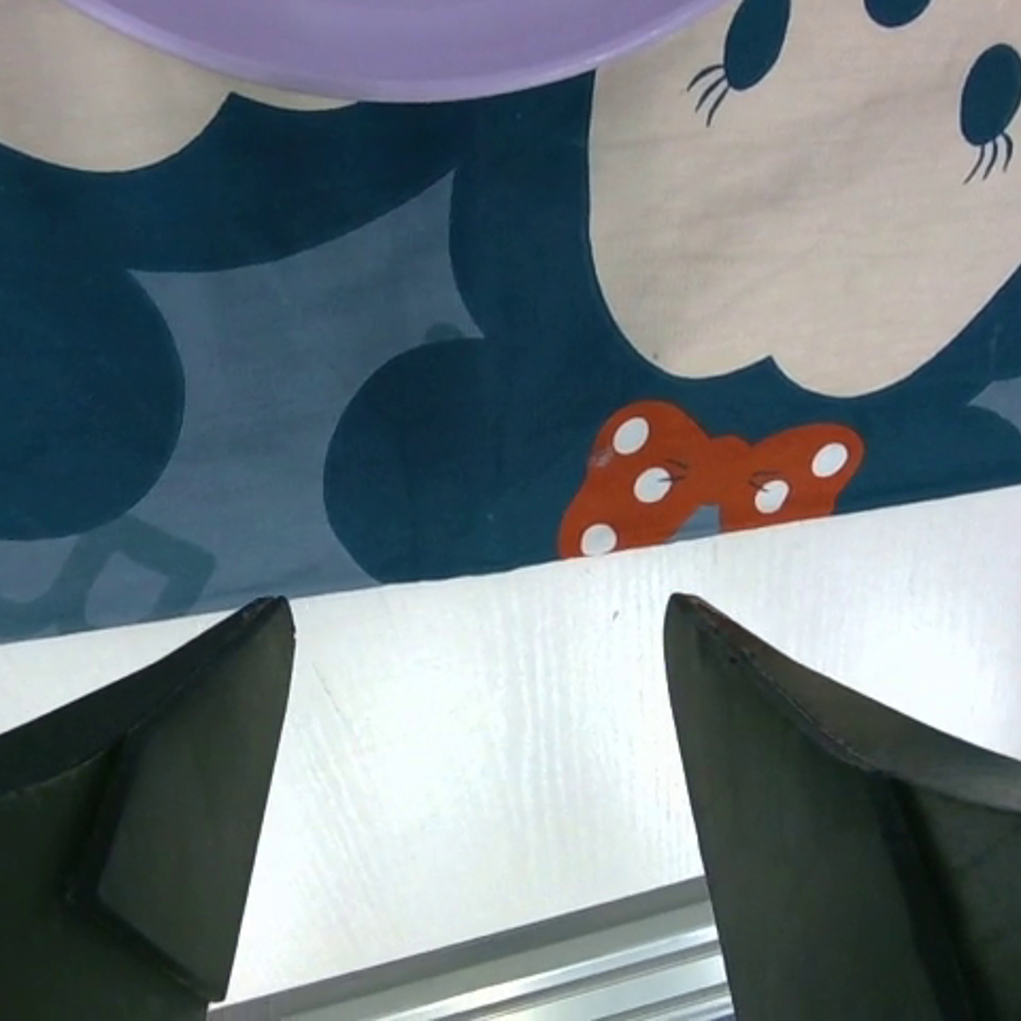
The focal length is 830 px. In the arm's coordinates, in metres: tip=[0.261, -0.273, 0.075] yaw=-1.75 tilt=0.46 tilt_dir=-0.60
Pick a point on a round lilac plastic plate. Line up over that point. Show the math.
Round lilac plastic plate: at (396, 52)
Where the gripper would land: (431, 492)
Error right in the image: about -0.006 m
Error up in the image: about 0.091 m
Image right, in the arm's axes = (cos(yaw), sin(yaw)) = (cos(-1.75), sin(-1.75)) = (-0.178, -0.984)
Image up, in the arm's axes = (-sin(yaw), cos(yaw)) = (0.984, -0.178)
Move = error right * image right + error up * image up = -0.006 * (-0.178, -0.984) + 0.091 * (0.984, -0.178) = (0.091, -0.010) m
New position = tip + move = (0.261, -0.273) + (0.091, -0.010) = (0.352, -0.283) m
Length of the move = sqrt(0.091^2 + (-0.010)^2) = 0.092 m
Lined up before moving (within 0.02 m)? 0.092 >= 0.02, so no
